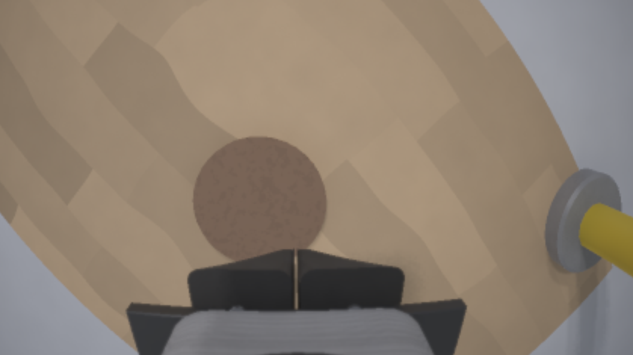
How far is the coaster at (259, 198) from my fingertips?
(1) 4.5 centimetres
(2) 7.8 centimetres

(2)

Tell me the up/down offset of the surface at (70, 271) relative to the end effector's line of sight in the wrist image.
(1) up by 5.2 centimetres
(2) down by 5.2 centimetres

(2)

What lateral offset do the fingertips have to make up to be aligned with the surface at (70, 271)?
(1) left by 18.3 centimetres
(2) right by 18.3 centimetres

(1)

